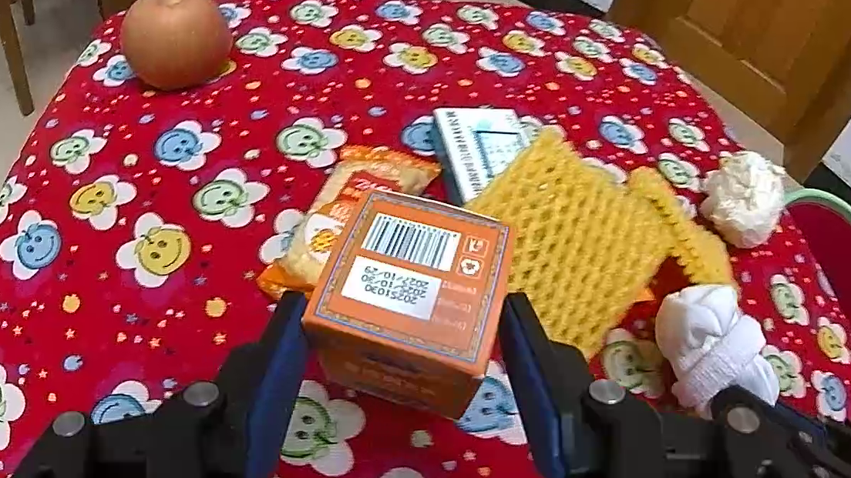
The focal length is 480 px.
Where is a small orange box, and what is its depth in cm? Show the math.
Position in the image: (405, 302)
Endpoints: (321, 273), (496, 324)
Span in the image = √((496 - 321)² + (324 - 273)²) = 182 px
Actual span ≈ 4.2 cm
Depth = focal length · actual span / span in the image = 480 · 4.2 / 182 = 11.1 cm
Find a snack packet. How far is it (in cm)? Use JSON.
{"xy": [362, 170], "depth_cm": 23.0}
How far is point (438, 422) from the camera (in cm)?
17.0
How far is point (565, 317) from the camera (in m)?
0.176
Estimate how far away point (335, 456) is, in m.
0.154
